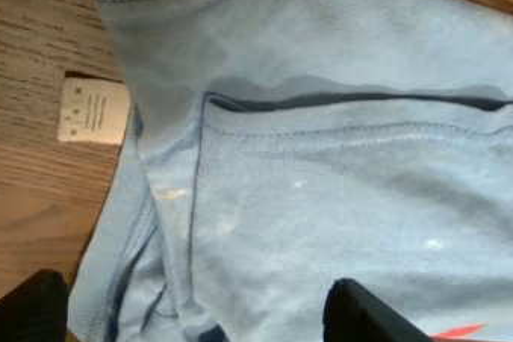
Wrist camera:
| the small white tag real width | 2.3 centimeters. |
